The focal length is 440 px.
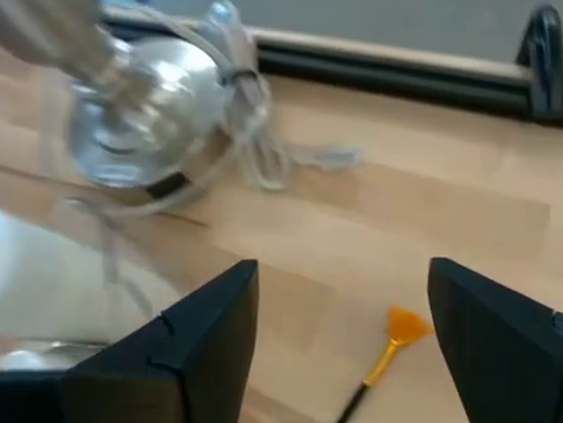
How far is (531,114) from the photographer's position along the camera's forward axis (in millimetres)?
267

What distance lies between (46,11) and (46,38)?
1.6 cm

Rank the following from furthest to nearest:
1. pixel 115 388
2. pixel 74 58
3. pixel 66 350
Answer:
pixel 74 58
pixel 66 350
pixel 115 388

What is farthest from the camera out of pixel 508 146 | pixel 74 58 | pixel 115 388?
pixel 508 146

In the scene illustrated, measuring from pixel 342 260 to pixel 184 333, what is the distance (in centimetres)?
22.0

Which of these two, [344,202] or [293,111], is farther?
[293,111]

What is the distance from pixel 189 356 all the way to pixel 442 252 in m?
0.232

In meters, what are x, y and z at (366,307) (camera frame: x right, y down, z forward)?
(0.053, 0.059, 0.267)

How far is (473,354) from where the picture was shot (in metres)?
0.084

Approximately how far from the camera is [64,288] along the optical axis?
0.656ft

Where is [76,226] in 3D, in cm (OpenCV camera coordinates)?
(-15.7, 1.1, 34.9)

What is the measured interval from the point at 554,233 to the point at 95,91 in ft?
0.962

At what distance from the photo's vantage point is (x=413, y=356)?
0.250 meters

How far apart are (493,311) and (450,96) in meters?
0.246

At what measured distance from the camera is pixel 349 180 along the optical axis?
0.981 feet

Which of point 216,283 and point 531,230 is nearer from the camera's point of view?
point 216,283

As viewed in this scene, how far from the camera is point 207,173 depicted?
12.37 inches

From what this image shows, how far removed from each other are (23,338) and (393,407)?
0.189 m

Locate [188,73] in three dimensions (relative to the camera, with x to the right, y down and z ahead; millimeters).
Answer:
(-66, -99, 319)

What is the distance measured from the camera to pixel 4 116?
414 mm

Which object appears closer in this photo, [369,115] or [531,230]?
[531,230]

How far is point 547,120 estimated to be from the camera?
270mm

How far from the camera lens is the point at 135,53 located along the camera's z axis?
0.991ft
